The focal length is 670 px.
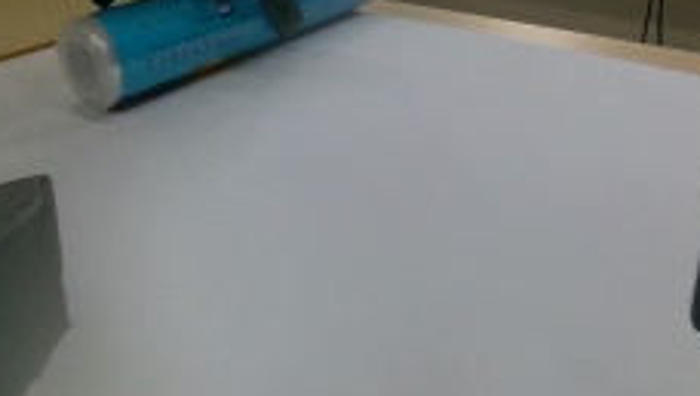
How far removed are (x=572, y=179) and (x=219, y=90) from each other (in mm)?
225

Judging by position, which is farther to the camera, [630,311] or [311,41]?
[311,41]

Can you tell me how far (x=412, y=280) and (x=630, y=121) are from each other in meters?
0.179

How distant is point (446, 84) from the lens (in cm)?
41.5

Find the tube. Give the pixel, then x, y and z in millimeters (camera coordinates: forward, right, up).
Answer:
[188, 44], at (413, -102, 98)

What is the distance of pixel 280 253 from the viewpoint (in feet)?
0.896

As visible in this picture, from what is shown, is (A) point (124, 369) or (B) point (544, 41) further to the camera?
(B) point (544, 41)

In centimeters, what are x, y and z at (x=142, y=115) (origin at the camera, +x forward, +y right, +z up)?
(39.8, -12.6, 5.1)

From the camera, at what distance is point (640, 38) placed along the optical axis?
5.012 feet

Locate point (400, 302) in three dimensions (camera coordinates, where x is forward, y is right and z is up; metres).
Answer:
(0.245, 0.018, -0.037)

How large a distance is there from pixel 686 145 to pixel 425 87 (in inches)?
5.86

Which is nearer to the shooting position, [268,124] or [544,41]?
[268,124]

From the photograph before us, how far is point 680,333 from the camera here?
22.6cm

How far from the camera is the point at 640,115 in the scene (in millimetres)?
367

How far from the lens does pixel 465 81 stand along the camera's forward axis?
16.42 inches

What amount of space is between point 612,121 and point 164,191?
0.236m

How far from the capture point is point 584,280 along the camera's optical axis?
9.89 inches

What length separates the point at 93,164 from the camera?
346 millimetres
